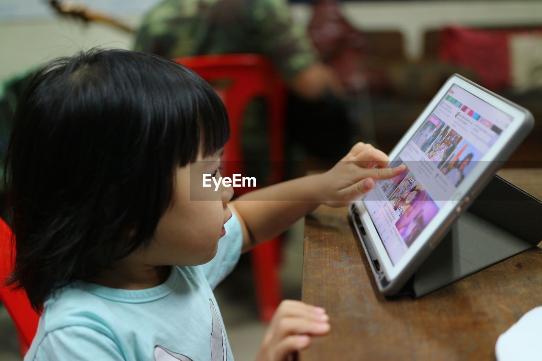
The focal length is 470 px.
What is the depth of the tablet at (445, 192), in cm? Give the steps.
Endpoints: (452, 75), (451, 282)
True size ~ 21.6 cm
Apparent size = sqrt((452 - 451)**2 + (282 - 75)**2) = 207 px
Depth = focal length * true size / apparent size = 470 * 21.6 / 207 = 49.0 cm
